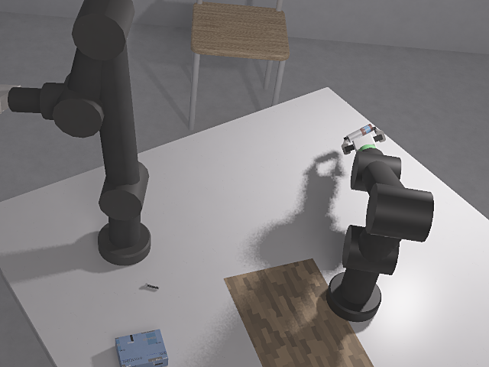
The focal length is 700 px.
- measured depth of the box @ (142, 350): 137 cm.
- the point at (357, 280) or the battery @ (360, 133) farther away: The battery @ (360, 133).
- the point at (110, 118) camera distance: 130 cm.
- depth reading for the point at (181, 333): 144 cm.
